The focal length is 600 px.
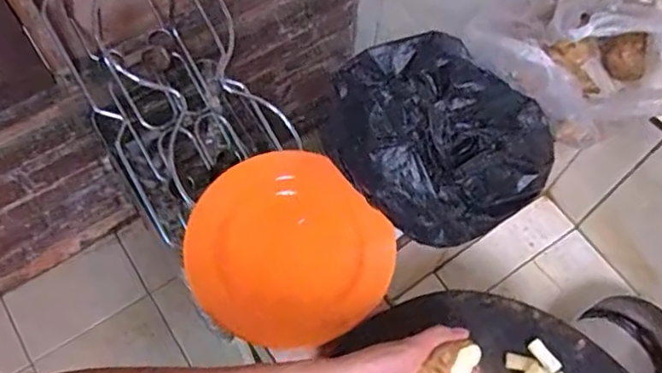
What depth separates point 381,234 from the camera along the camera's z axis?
64.4 centimetres

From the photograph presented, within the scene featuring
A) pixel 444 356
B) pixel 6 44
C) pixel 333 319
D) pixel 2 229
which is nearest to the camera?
pixel 444 356

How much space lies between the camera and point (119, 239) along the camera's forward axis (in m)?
1.441

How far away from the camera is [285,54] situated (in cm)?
134.6

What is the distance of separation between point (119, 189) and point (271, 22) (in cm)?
49.1

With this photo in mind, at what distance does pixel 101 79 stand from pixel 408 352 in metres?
0.847

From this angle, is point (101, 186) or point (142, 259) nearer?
point (101, 186)

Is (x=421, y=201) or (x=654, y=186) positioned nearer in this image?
(x=421, y=201)

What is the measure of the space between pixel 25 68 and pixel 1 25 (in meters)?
0.088

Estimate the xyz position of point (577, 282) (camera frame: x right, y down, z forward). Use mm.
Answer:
(372, 145, 931)

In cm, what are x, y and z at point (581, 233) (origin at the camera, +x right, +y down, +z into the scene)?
(39.4, 7.4, 96.9)

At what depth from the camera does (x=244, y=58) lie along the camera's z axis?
1286 millimetres

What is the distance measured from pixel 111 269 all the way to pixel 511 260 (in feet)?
3.031

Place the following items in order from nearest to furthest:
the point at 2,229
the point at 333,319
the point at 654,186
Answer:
the point at 333,319
the point at 654,186
the point at 2,229

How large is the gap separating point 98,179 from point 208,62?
1.217 feet

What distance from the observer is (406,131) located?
59.9 cm

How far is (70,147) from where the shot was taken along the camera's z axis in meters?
1.123

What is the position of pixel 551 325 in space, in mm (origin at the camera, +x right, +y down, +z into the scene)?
(205, 129, 571)

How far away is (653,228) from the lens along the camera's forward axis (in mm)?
864

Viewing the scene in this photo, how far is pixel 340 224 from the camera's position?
2.151ft

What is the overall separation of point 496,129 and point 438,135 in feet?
0.269

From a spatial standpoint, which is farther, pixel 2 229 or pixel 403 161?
pixel 2 229

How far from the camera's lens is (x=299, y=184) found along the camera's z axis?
26.29 inches
